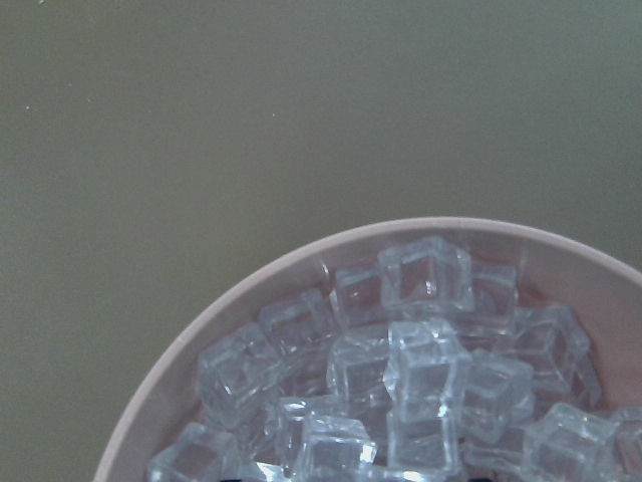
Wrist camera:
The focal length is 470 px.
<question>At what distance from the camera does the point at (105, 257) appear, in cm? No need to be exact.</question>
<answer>23</answer>
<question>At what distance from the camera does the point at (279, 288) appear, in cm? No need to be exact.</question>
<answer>15</answer>
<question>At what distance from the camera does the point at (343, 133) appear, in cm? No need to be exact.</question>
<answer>24</answer>
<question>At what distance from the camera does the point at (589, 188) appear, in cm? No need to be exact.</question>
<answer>23</answer>
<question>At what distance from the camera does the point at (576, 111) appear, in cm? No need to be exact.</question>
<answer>24</answer>
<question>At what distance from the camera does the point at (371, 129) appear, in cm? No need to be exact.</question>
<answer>24</answer>
